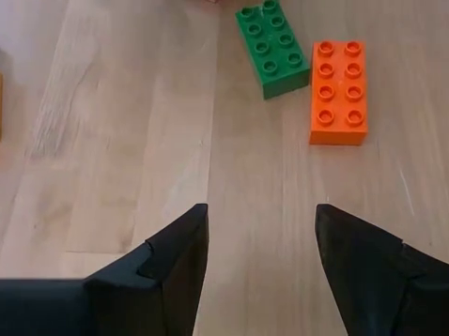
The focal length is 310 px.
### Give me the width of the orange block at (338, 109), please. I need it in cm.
3.0 cm.

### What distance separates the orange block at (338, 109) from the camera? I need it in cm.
17.7 cm.

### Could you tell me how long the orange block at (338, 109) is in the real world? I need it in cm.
6.6 cm.

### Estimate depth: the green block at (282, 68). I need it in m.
0.192 m.

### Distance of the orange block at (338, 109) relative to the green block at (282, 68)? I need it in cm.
4.5 cm.

